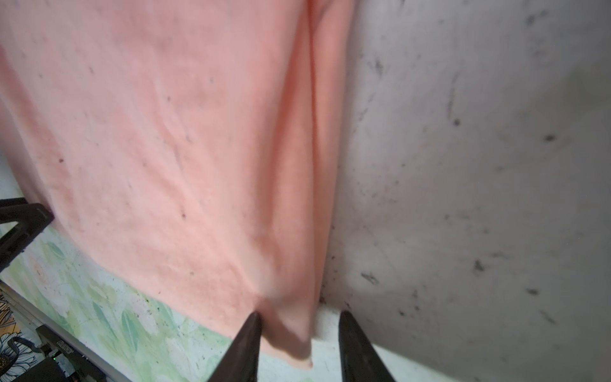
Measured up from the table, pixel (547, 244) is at 0.000 m.
